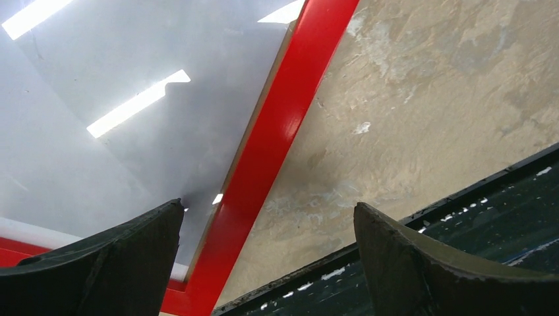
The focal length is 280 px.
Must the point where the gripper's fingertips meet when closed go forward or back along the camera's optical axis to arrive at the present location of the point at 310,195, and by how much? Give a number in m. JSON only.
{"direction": "forward", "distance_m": 0.024}

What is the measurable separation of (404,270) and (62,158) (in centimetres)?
16.9

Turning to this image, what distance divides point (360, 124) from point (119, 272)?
130mm

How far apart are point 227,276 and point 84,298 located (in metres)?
0.113

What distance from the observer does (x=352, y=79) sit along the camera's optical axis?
0.489ft

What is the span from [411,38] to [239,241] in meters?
0.146

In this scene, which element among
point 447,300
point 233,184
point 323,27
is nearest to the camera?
point 447,300

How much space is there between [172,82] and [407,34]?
12.1 cm

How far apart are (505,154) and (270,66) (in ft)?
0.511

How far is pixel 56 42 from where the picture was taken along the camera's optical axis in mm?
128

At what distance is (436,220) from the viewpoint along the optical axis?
19.3 centimetres

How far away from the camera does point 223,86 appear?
0.469 feet

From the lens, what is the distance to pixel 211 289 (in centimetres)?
18.2

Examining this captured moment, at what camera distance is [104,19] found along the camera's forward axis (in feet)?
0.414

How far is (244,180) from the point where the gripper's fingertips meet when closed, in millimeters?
20

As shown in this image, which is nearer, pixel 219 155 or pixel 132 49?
pixel 132 49

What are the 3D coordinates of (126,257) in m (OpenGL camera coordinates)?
(-0.052, -0.032, -0.093)

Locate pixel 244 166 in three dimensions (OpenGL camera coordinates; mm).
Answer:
(-21, -3, -152)

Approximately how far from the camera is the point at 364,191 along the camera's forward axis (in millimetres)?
176

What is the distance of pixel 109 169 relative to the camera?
153 millimetres

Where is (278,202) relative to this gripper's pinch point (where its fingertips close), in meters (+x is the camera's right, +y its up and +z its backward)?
(0.005, -0.001, -0.023)

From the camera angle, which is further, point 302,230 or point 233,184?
point 302,230

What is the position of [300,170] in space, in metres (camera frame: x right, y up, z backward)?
(0.010, -0.006, -0.165)

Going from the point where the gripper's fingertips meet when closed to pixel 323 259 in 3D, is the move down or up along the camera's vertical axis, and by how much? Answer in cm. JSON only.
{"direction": "down", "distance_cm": 4.4}

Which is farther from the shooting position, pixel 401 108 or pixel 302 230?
pixel 302 230

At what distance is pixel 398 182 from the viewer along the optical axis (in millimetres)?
176

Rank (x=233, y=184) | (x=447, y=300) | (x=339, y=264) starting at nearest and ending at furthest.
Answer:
(x=447, y=300)
(x=233, y=184)
(x=339, y=264)
